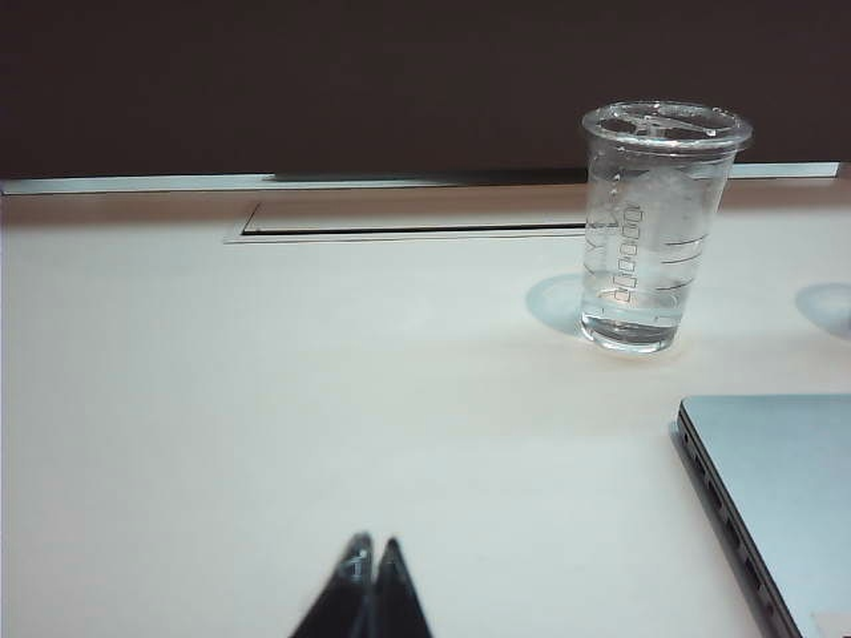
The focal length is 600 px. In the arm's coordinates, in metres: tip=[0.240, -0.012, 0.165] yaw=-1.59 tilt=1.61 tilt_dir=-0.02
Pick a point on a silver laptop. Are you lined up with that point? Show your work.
Silver laptop: at (785, 493)
Spot straight below the gripper: below the image
Error right in the image ~ 0.163 m
Error up in the image ~ 0.144 m
Image right, in the arm's axes = (cos(yaw), sin(yaw)) = (cos(-1.59), sin(-1.59)) = (-0.019, -1.000)
Image up, in the arm's axes = (-sin(yaw), cos(yaw)) = (1.000, -0.019)
Move = error right * image right + error up * image up = 0.163 * (-0.019, -1.000) + 0.144 * (1.000, -0.019) = (0.141, -0.166) m
Target = tip + move = (0.240, -0.012) + (0.141, -0.166) = (0.381, -0.178) m
Distance to move = sqrt(0.141**2 + (-0.166)**2) = 0.218 m
Lined up (within 0.02 m)? 0.218 >= 0.02, so no
